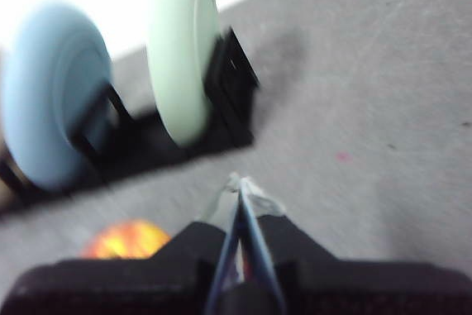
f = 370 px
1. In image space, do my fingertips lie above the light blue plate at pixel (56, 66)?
Nope.
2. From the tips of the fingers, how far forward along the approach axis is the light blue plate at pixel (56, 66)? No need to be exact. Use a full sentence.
Looking down the gripper's axis, the fingertips are behind the light blue plate at pixel (56, 66) by 0.23 m.
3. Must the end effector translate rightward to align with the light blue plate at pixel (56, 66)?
Nope
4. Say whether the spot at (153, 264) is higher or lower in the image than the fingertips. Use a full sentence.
In the image, the spot at (153, 264) appears lower than the fingertips.
